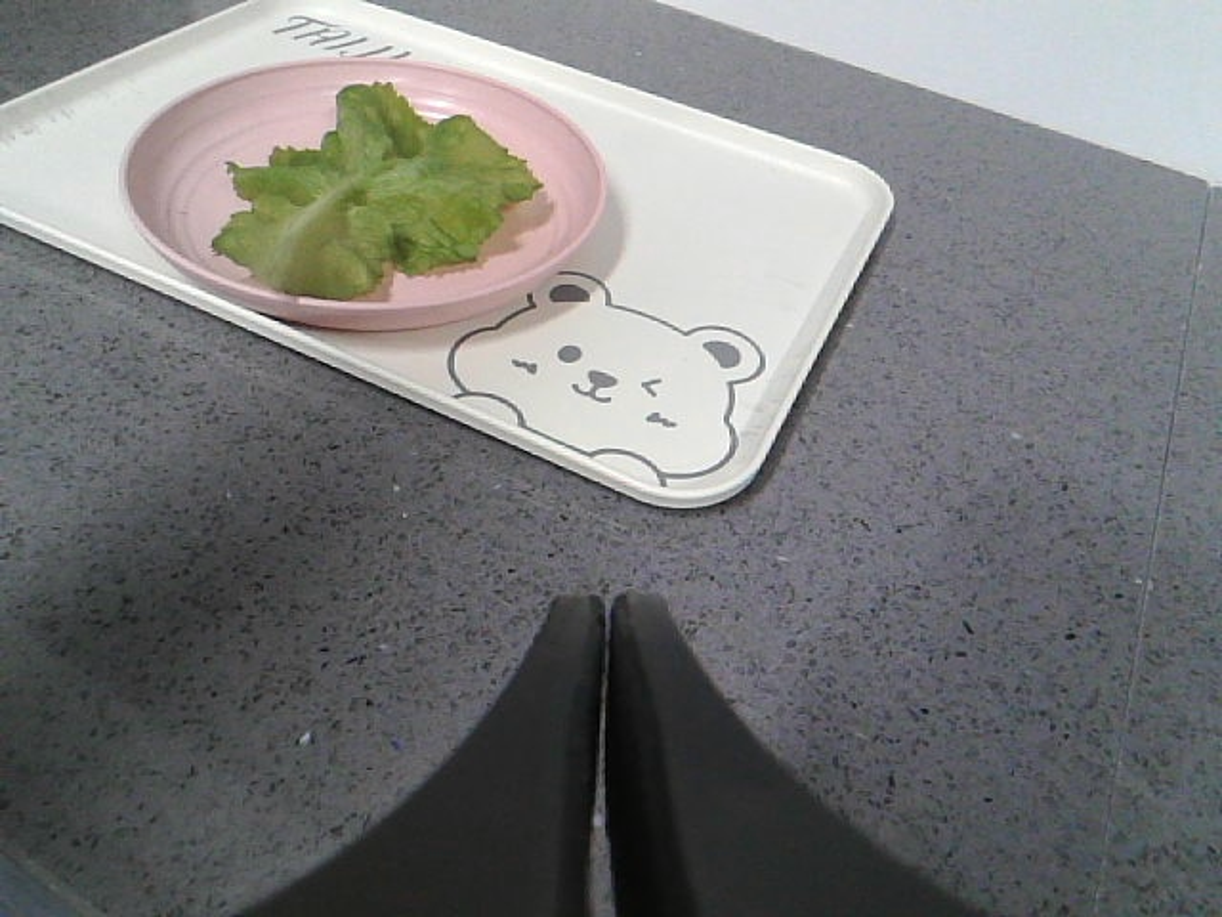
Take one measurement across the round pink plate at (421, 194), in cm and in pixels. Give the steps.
True size ~ 19.6 cm
Edge pixels: (126, 194), (604, 194)
Size in the image = 604 - 126 = 478 px
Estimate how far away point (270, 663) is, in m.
0.27
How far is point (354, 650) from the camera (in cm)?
28.0
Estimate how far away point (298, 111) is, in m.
0.47
